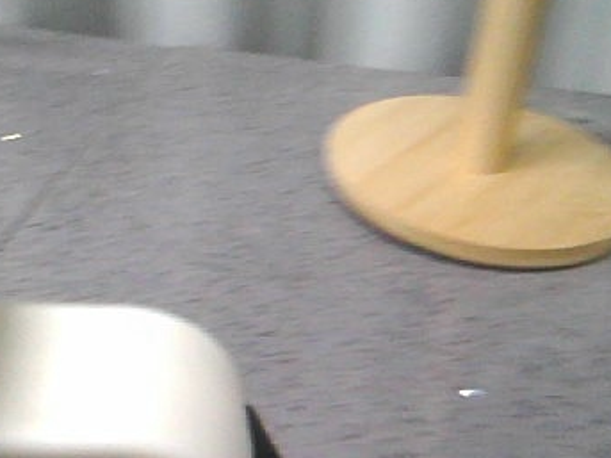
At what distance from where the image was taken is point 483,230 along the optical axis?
13.29 inches

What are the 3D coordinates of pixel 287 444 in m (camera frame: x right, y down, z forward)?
(-0.005, 0.061, 0.251)

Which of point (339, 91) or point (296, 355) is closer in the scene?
point (296, 355)

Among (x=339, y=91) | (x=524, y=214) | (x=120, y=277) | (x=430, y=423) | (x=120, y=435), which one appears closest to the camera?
(x=120, y=435)

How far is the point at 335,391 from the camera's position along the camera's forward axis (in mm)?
271

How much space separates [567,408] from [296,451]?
85mm

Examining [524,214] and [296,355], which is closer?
[296,355]

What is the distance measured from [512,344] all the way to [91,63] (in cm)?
29.1

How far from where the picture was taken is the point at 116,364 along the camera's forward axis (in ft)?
0.256

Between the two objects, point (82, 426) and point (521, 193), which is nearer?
point (82, 426)

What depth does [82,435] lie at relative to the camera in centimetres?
7.1

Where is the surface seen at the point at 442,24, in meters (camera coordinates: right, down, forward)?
(0.074, -0.112, 0.496)

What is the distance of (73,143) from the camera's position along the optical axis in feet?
1.307

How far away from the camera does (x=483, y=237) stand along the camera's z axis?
334 millimetres

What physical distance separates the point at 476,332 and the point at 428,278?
3.2cm

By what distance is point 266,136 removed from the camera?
16.53 inches

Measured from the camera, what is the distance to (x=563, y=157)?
15.49 inches

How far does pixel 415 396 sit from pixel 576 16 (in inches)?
11.65

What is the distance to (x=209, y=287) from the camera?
311 millimetres

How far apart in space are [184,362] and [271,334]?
0.697 ft

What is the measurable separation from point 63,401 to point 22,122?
0.364 metres

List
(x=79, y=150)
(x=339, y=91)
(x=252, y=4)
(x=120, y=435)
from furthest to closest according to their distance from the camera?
(x=252, y=4), (x=339, y=91), (x=79, y=150), (x=120, y=435)

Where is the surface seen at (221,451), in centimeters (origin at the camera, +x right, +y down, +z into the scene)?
(-0.7, 1.9, 7.6)
